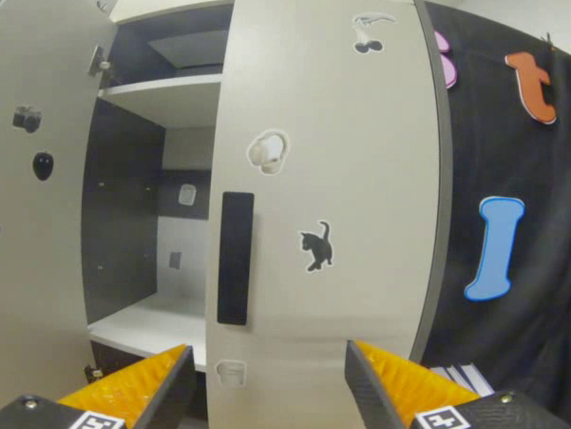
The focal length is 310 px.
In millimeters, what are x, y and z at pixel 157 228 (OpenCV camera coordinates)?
(-303, 37, 674)

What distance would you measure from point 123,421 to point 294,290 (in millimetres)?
282

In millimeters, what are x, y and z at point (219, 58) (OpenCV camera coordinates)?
(-139, -395, 585)

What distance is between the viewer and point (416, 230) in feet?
1.056

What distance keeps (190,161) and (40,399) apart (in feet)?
2.140

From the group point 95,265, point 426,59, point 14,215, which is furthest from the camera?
point 95,265

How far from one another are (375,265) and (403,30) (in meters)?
0.348

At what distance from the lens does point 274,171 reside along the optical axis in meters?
0.337

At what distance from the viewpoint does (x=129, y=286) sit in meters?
0.559

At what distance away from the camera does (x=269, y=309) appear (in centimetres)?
33.9

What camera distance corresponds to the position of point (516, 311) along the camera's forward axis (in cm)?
64.5

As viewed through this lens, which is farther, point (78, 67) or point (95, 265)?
point (95, 265)

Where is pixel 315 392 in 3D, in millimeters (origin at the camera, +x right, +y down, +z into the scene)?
(44, 265, 337)

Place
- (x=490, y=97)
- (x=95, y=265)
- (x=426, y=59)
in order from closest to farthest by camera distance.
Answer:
1. (x=426, y=59)
2. (x=95, y=265)
3. (x=490, y=97)

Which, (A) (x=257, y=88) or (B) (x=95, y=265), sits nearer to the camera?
(A) (x=257, y=88)

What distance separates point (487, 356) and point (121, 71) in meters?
1.198

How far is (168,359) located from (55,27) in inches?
18.17

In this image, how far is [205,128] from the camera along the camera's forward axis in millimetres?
654

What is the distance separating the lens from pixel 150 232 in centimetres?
64.2

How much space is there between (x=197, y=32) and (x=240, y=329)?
0.559m

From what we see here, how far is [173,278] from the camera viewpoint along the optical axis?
0.684 meters

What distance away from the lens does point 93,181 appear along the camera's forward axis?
16.79 inches

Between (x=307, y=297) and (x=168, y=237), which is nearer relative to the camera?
(x=307, y=297)
